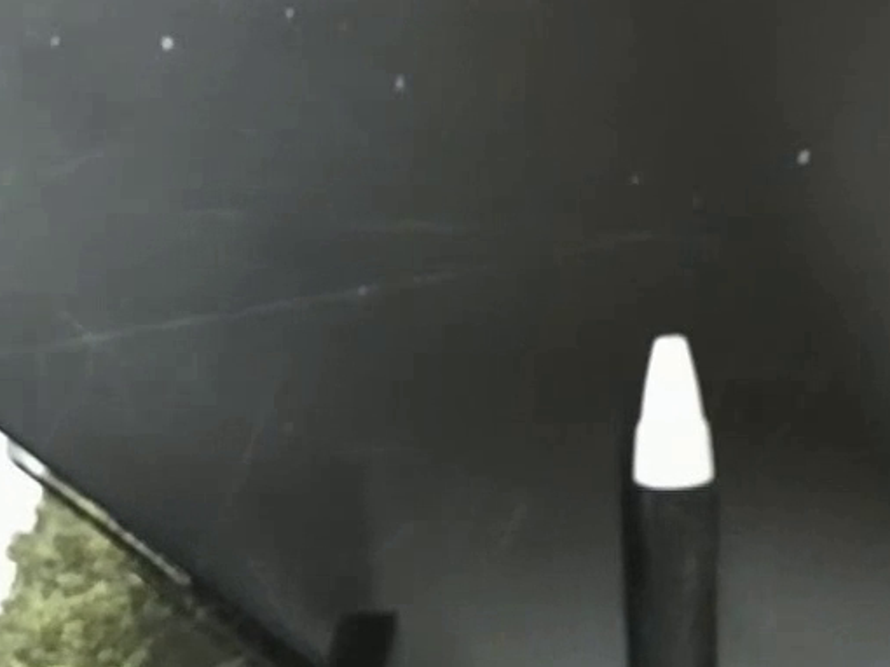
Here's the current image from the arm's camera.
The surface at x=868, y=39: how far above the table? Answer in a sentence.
Its height is 0mm.
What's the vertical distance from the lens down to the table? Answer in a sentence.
The camera is at 170mm.
